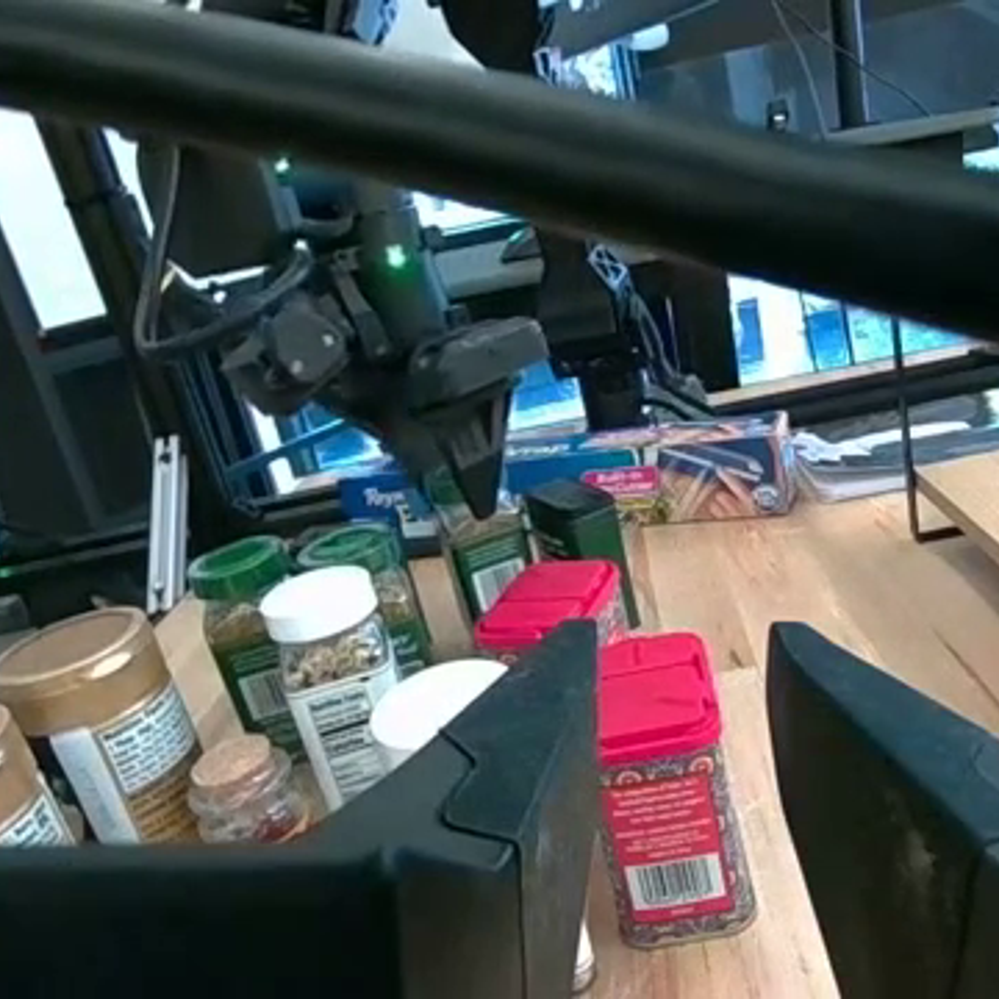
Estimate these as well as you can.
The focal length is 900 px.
Prompt: how wide the lid located at (317,606) is? Measure in centimeters. Reply in plain English.
Response: From the image, the width of the lid located at (317,606) is estimated at 4.1 cm.

Prompt: From the camera's point of view, which is nearer: the red-lidded jar located at (675,850) or the lid located at (317,606)? Reply in plain English.
Response: When the red-lidded jar located at (675,850) and the lid located at (317,606) are compared by distance to the camera, the closer is the red-lidded jar.

Prompt: Need depth of the green-lidded jar located at (359,545) from the camera. Measure in centimeters. Reply in plain English.
Response: The estimated depth of the green-lidded jar located at (359,545) from the camera is 47.2 cm.

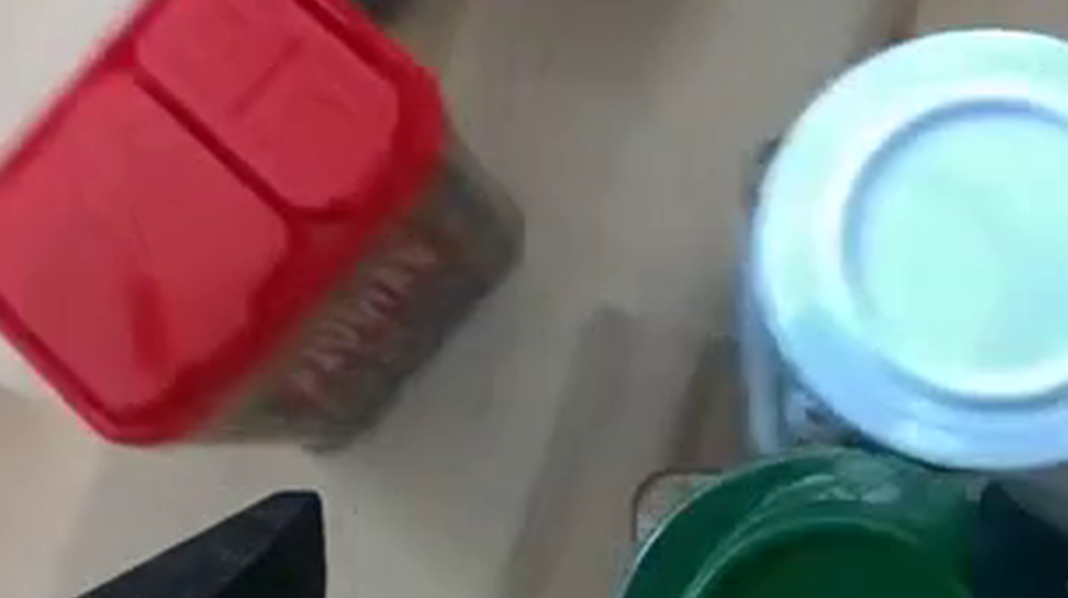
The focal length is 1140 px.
Prompt: Need depth of the lid located at (187,204) from the camera. Measure in centimeters. Reply in plain English.
Response: The estimated depth of the lid located at (187,204) from the camera is 13.7 cm.

